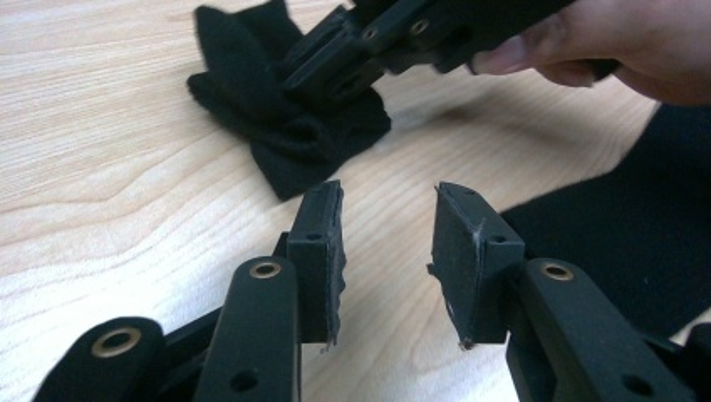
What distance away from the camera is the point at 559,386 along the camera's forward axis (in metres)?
0.055

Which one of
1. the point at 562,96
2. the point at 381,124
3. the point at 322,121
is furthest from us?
the point at 562,96

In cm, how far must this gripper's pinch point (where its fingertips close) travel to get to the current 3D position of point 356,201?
4.6

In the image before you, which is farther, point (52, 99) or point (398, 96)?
point (398, 96)

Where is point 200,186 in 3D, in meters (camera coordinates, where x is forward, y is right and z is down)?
(0.148, -0.063, -0.006)

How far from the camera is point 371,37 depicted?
0.427ft

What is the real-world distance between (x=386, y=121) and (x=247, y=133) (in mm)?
65

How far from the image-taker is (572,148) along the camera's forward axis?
207mm

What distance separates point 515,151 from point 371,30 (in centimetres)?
10.9

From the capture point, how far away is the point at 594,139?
0.215 meters

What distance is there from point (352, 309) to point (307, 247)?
0.063 meters

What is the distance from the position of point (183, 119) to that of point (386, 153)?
9.6 centimetres

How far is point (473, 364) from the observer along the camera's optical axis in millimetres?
126

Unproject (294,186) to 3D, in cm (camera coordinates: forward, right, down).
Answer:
(15.0, -2.5, -0.6)

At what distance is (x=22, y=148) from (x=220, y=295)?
0.341 feet

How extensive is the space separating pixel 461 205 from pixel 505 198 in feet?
0.313

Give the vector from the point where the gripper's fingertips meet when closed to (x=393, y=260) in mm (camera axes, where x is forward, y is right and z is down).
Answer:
(31, 5, 16)

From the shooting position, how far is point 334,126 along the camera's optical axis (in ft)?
0.510

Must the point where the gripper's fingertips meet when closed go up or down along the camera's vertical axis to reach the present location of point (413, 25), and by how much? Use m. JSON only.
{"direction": "up", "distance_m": 0.067}

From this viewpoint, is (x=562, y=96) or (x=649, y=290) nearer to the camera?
(x=649, y=290)

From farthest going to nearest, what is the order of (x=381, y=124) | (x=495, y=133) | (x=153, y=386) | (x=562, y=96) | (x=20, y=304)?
(x=562, y=96)
(x=495, y=133)
(x=381, y=124)
(x=20, y=304)
(x=153, y=386)

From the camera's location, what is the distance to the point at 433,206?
6.43 inches

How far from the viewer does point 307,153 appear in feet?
0.491

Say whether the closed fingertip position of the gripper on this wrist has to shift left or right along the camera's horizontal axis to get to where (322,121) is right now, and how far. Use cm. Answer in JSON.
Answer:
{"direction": "left", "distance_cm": 2.3}

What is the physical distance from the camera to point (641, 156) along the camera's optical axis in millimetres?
211

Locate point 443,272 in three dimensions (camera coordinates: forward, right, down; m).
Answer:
(0.098, 0.024, 0.019)

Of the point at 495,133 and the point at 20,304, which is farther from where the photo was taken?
the point at 495,133
